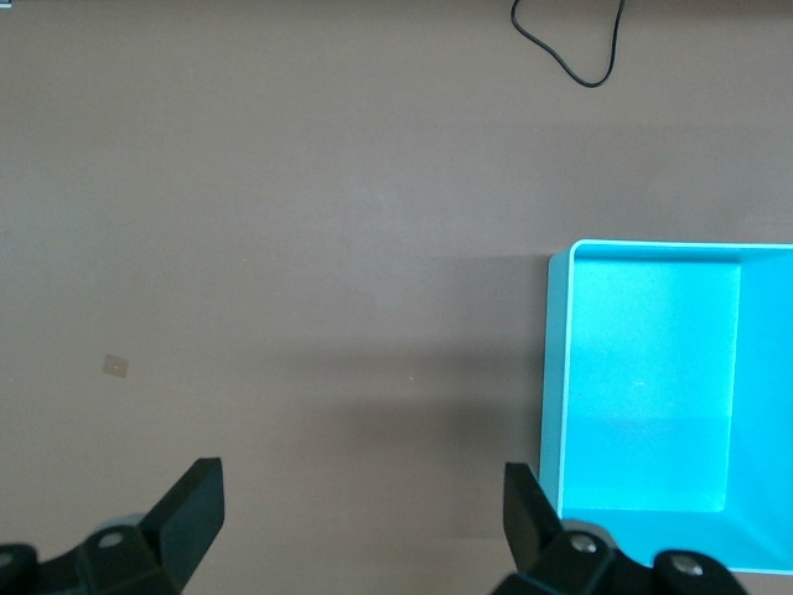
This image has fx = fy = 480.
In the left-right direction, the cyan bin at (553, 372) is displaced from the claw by 0.177 meters to the right.
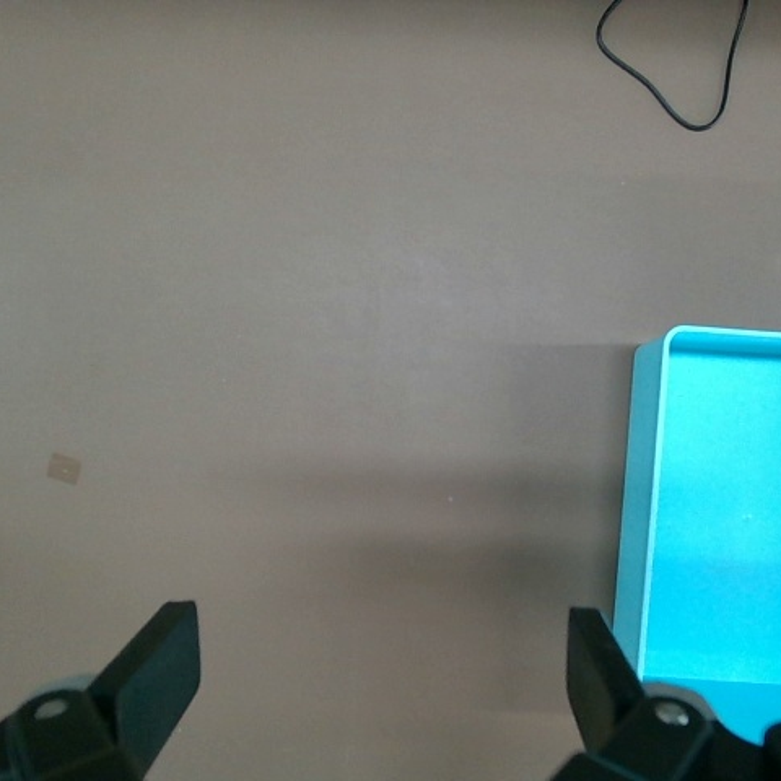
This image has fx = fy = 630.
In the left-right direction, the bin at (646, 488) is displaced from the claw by 0.178 meters to the right.
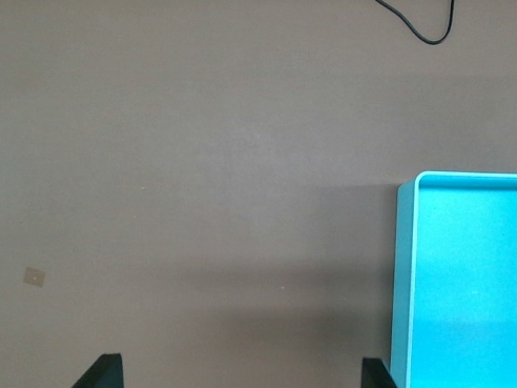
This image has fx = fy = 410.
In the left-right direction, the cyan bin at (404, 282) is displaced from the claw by 0.174 meters to the right.
